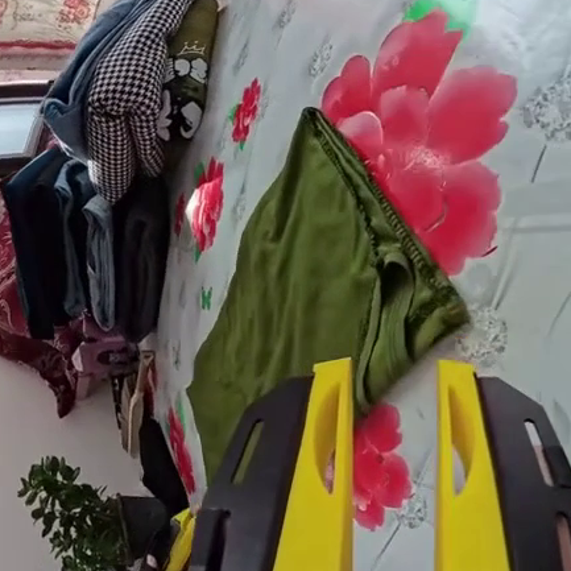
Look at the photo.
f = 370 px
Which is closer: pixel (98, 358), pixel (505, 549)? Pixel (505, 549).
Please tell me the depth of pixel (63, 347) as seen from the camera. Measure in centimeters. 129.3 centimetres.
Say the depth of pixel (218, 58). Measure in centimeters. 57.6 centimetres.
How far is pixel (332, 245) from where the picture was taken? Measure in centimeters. 26.6 centimetres.
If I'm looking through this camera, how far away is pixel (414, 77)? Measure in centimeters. 20.5 centimetres.
